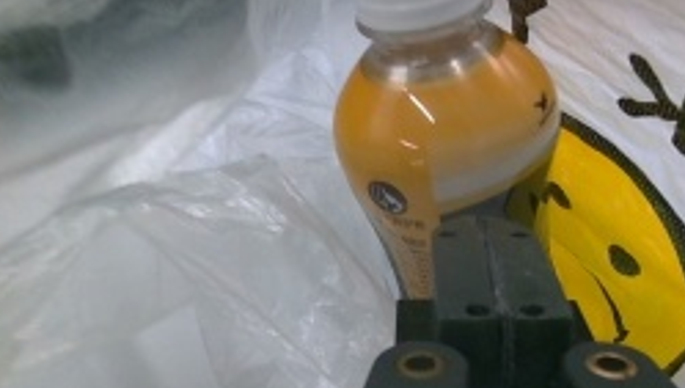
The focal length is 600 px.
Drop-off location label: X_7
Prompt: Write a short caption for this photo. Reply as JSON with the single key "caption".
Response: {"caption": "A bottle with an orange label in front of a robot gripper, surrounded by plastic bags"}

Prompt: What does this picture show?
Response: A dark gripper is in front of a white-capped bottle with an orange label, with clear plastic and a white bag printed with a yellow smiley face around it.

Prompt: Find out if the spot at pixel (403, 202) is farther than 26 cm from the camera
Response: no

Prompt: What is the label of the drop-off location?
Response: The drop-off location is labelled X_7.

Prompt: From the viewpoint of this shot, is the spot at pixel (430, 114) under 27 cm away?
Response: yes

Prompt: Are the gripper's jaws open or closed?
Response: They look closed.

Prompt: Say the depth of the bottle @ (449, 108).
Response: 14.1 cm

